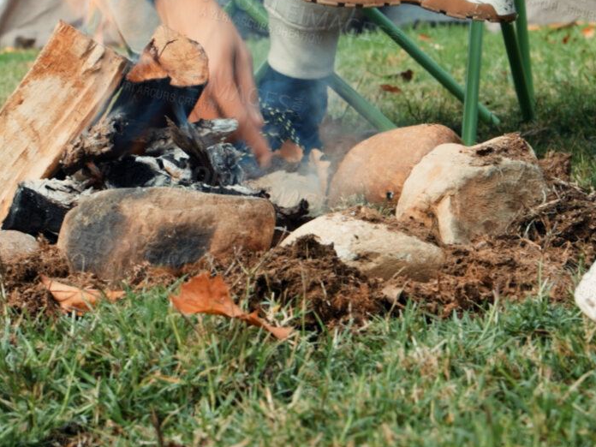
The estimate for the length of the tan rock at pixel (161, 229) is 18 centimeters.
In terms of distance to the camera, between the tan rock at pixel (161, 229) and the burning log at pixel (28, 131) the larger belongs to the burning log.
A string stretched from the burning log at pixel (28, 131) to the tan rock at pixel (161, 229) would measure 34 centimeters.
